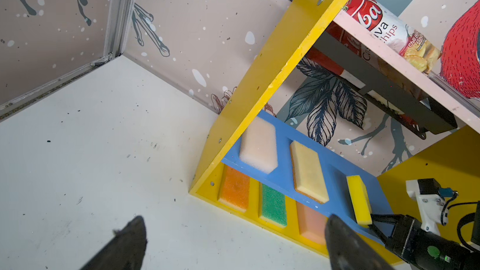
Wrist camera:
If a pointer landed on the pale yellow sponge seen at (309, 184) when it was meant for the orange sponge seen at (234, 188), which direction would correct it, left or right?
left
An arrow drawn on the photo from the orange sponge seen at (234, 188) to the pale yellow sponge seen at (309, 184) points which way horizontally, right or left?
right
